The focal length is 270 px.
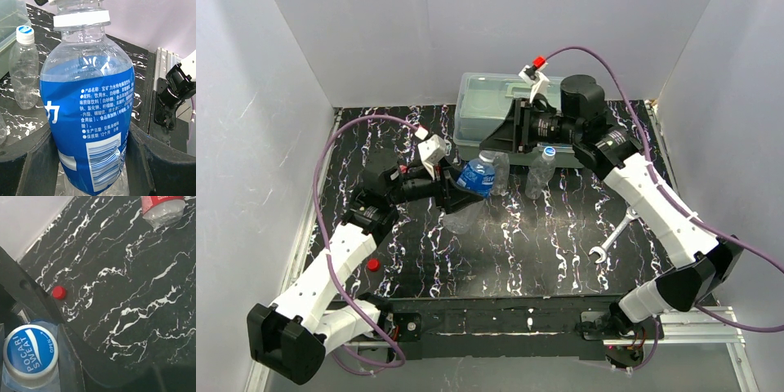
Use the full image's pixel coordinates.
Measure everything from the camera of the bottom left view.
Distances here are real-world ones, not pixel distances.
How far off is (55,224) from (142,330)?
39.0cm

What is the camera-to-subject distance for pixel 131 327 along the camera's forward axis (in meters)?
0.532

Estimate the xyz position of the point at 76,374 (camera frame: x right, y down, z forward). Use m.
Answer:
(-0.007, 0.025, 0.082)

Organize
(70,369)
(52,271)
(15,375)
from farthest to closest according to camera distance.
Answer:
(52,271), (15,375), (70,369)

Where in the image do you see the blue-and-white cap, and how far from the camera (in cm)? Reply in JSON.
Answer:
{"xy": [30, 349], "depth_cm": 12.6}

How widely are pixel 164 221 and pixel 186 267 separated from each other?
0.346 ft

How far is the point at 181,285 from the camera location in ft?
1.679

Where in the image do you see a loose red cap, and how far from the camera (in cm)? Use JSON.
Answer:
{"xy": [58, 292], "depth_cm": 63.5}

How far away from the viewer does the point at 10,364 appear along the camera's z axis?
0.123m

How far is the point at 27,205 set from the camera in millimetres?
735

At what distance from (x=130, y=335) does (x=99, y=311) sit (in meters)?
0.085

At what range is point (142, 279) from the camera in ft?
1.806

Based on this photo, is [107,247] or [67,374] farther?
[107,247]

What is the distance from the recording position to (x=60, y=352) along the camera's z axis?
0.413ft

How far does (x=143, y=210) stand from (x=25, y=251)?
369mm

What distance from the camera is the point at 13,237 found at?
78.0 cm

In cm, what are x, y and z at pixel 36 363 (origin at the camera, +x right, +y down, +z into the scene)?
(-3.0, 3.3, 12.5)

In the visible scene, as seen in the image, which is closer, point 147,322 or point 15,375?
point 15,375

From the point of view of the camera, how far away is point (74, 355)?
0.095 m
